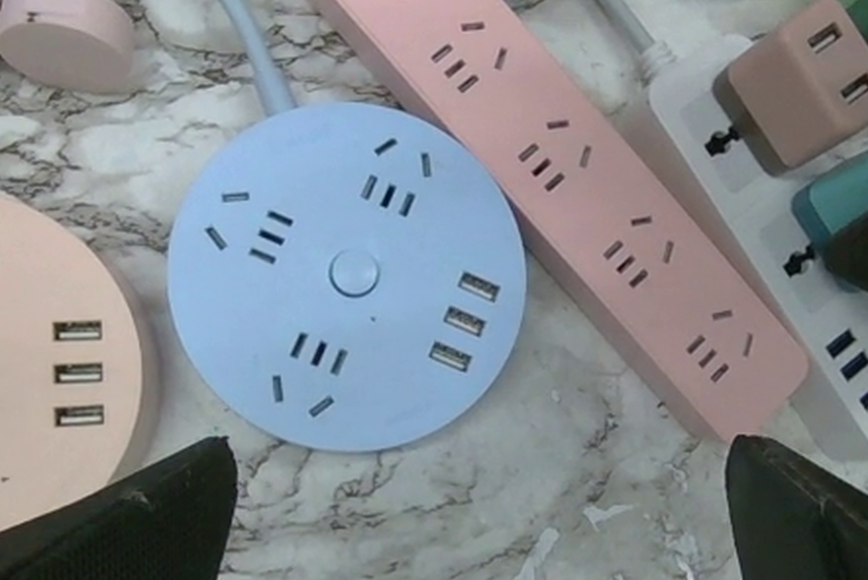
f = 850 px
Prompt: Quick one: depth of the round blue socket (metres)? Use a full sentence.
Response: Along the camera's viewing axis, the round blue socket is 0.259 m out.

Prompt: From this photo, how wide is the round blue socket (metres)? Use a full sentence.
Response: The real-world width of the round blue socket is close to 0.106 m.

Prompt: Find the distance between the pink power strip and the camera. Measure in metres. Use a full sentence.
Response: From the viewpoint of this photo, the pink power strip is 0.273 m away.

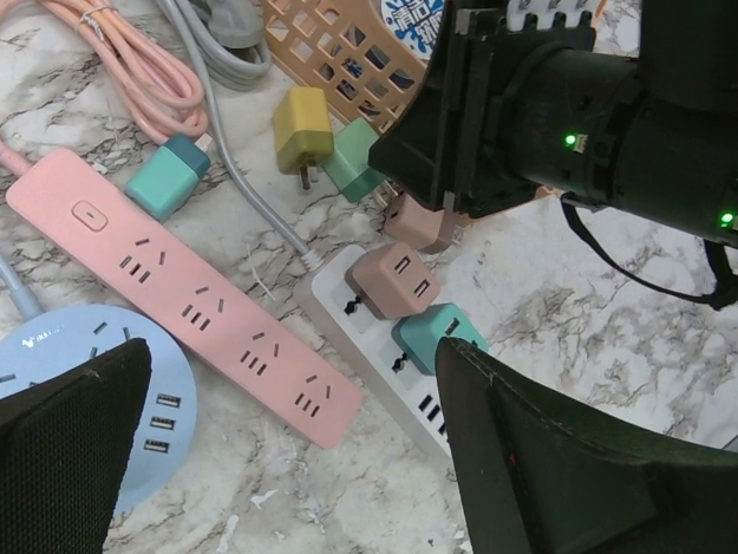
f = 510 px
Prompt: Quick one: depth of the long pink power strip (metres)? Use a full sentence.
Response: Along the camera's viewing axis, the long pink power strip is 0.269 m out.

Prompt: From this photo, how wide is the long pink power strip (metres)? Use a full sentence.
Response: The real-world width of the long pink power strip is close to 0.042 m.

Prompt: Find the distance between the blue round socket hub and the camera. Measure in metres. Use a full sentence.
Response: From the viewpoint of this photo, the blue round socket hub is 0.257 m away.

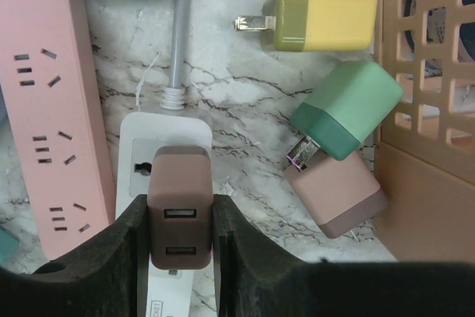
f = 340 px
Prompt: Quick one: depth of the green adapter at (342, 110) (metres)? Use a full sentence.
Response: Along the camera's viewing axis, the green adapter at (342, 110) is 0.160 m out.

Prompt: From this photo, how wide is the green adapter at (342, 110) (metres)? Use a full sentence.
Response: The real-world width of the green adapter at (342, 110) is close to 0.038 m.

Prompt: Find the distance between the white power strip at (152, 130) and the camera. Measure in metres. Use a full sentence.
Response: From the viewpoint of this photo, the white power strip at (152, 130) is 0.175 m away.

